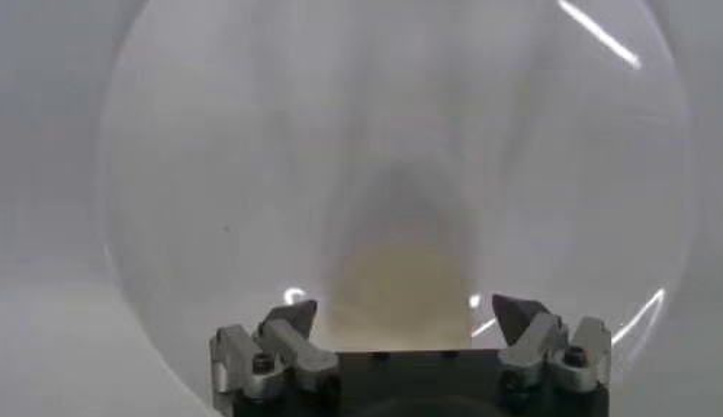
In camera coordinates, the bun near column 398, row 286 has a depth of 0.273 m.
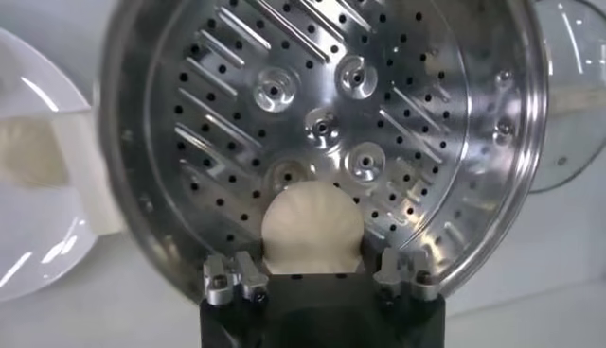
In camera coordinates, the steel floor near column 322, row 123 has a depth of 0.267 m.
